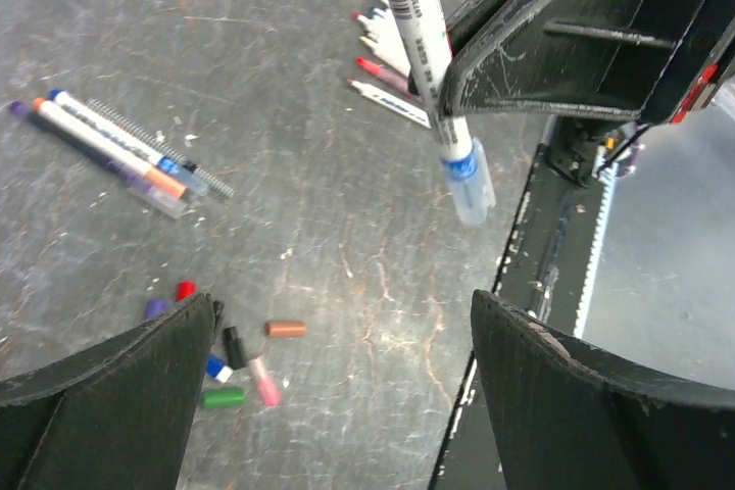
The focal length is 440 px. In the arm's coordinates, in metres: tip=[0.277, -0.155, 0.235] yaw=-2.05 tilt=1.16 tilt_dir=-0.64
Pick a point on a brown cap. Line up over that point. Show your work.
Brown cap: pixel (280, 327)
Where the gripper would land: (242, 335)
Offset right in the picture ≈ 0.029 m
Offset up in the picture ≈ 0.006 m
Picture right, in the arm's axes = (cos(yaw), sin(yaw)) = (cos(-2.05), sin(-2.05)) = (-0.461, -0.887)
Picture up, in the arm's axes = (-sin(yaw), cos(yaw)) = (0.887, -0.461)
Move = offset right × picture right + offset up × picture up = 0.029 × (-0.461, -0.887) + 0.006 × (0.887, -0.461) = (-0.008, -0.028) m
New position = tip + move = (0.277, -0.155) + (-0.008, -0.028) = (0.269, -0.183) m
Distance to move = √((-0.008)² + (-0.028)²) = 0.029 m
Lined up before moving (within 0.02 m)? 0.029 ≥ 0.02, so no
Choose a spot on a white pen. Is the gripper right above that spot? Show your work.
White pen: pixel (370, 91)
Where the gripper would land: (242, 335)
Offset right in the picture ≈ 0.116 m
Offset up in the picture ≈ 0.249 m
Picture right, in the arm's axes = (cos(yaw), sin(yaw)) = (cos(-2.05), sin(-2.05)) = (-0.461, -0.887)
Picture up, in the arm's axes = (-sin(yaw), cos(yaw)) = (0.887, -0.461)
Move = offset right × picture right + offset up × picture up = 0.116 × (-0.461, -0.887) + 0.249 × (0.887, -0.461) = (0.167, -0.218) m
New position = tip + move = (0.277, -0.155) + (0.167, -0.218) = (0.444, -0.373) m
Distance to move = √(0.167² + (-0.218)²) = 0.275 m
Lined up (within 0.02 m)? 0.275 ≥ 0.02, so no
